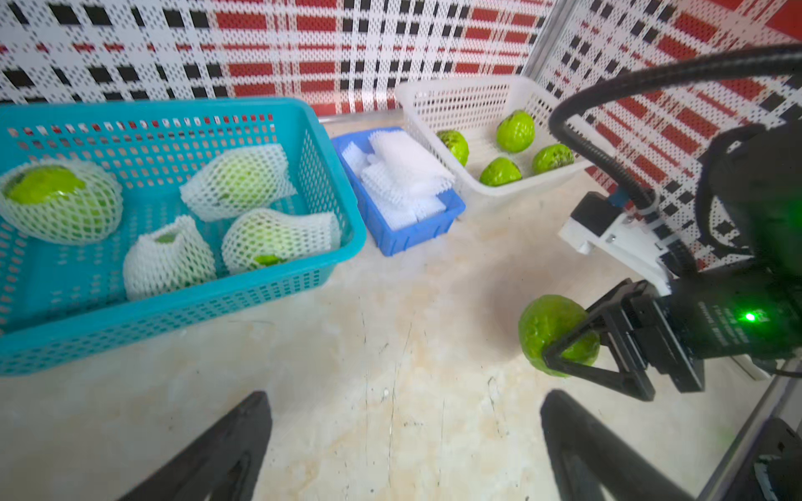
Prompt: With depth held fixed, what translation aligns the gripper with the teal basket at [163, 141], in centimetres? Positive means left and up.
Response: (+29.8, +4.1)

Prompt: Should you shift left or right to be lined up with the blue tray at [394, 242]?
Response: left

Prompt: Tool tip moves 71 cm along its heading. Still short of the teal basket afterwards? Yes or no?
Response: No

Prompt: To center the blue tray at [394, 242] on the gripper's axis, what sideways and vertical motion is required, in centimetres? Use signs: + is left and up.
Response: (+1.5, -7.6)

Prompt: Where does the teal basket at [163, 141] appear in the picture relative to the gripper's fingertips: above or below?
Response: Above

